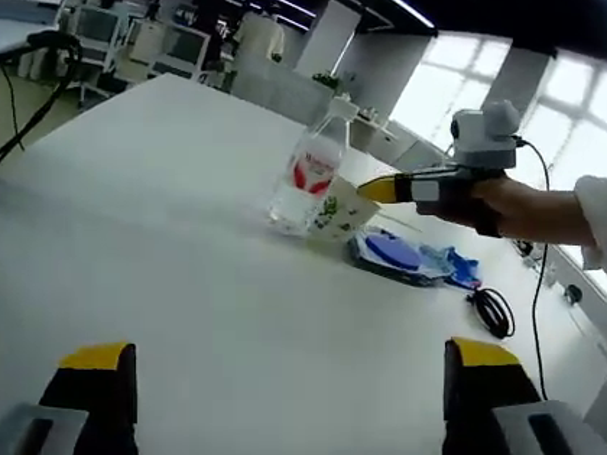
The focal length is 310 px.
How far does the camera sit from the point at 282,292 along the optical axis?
0.286 m

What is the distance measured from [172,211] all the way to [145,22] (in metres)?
3.706

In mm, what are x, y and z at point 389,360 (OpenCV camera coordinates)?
(84, 130, 270)

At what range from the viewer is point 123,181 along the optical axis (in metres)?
0.300

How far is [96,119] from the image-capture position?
14.97 inches

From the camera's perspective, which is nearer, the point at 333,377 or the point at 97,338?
the point at 97,338

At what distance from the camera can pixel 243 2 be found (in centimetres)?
263.2

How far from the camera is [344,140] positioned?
0.331 m

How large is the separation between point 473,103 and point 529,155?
1180 mm

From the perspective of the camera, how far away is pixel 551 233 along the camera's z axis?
0.742ft

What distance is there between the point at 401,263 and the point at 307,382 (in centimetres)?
27.6

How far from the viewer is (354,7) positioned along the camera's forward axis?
4.914 metres

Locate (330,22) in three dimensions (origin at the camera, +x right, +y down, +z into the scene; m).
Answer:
(0.576, -4.061, 5.064)

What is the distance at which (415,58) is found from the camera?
430.0 cm

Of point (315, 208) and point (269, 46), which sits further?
point (269, 46)

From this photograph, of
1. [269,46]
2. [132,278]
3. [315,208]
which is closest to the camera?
[132,278]

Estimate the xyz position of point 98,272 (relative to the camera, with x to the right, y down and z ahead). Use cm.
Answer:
(-15.5, 3.6, 19.3)

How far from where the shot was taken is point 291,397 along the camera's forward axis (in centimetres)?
19.2

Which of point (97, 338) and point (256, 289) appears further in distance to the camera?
point (256, 289)

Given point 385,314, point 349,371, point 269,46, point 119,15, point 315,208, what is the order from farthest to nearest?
point 269,46
point 119,15
point 315,208
point 385,314
point 349,371

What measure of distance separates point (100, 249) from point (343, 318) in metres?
0.234

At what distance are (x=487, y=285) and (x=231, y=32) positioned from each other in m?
3.283

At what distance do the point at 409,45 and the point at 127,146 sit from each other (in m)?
5.616
